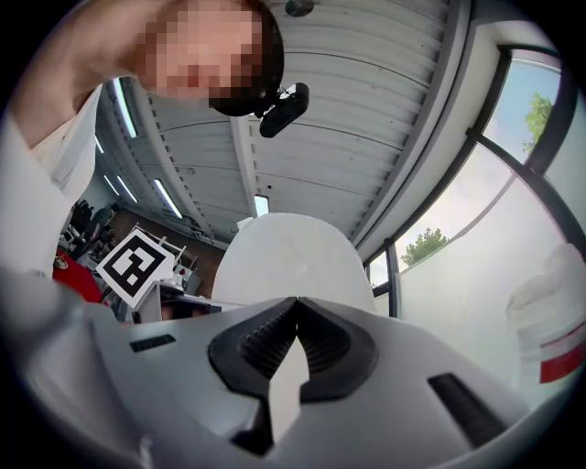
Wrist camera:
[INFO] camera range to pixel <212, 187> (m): 2.4
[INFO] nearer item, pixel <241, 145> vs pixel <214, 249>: pixel <241, 145>
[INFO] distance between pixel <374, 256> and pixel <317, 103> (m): 2.4
